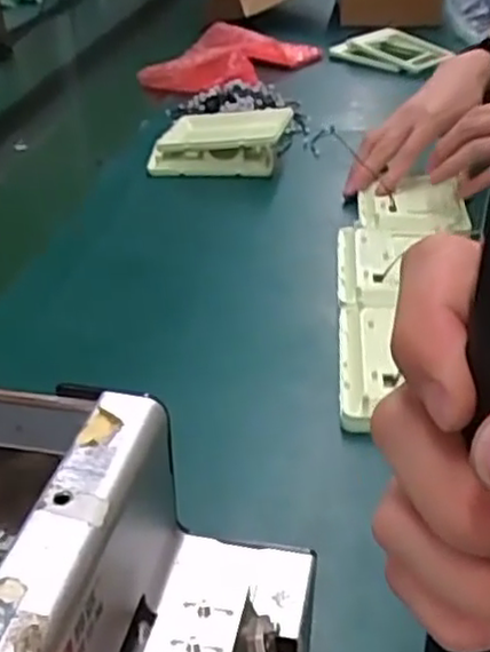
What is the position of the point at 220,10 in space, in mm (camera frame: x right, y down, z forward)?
(-45, -585, 1471)

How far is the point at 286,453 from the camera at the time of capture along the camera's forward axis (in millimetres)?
462

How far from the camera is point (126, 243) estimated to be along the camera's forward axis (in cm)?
70.3

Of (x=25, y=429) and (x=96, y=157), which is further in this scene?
(x=96, y=157)

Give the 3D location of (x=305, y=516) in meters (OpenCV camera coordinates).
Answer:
(0.033, 0.104, 0.416)

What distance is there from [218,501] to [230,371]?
13.7 centimetres

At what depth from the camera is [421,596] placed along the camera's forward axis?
206mm

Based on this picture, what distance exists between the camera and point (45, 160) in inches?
35.52

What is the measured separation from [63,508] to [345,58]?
43.62 inches

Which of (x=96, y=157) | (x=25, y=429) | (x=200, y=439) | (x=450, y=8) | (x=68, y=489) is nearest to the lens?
(x=68, y=489)

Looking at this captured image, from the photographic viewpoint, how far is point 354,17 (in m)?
1.303

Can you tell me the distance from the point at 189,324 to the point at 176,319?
0.013 meters

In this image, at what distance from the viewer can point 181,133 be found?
86.4 centimetres

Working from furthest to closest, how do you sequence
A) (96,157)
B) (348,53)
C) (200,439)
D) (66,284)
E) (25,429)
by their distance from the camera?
(348,53), (96,157), (66,284), (200,439), (25,429)

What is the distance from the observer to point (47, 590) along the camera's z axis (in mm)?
199

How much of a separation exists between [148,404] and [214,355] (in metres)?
0.292

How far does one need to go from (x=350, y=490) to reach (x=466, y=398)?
270 mm

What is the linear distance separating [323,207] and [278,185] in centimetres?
6.9

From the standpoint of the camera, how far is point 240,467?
0.447m

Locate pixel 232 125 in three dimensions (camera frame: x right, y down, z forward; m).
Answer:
(-0.013, -0.221, 0.867)

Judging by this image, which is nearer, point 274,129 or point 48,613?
point 48,613

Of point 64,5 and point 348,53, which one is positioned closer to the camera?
point 348,53

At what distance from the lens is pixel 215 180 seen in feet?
2.690
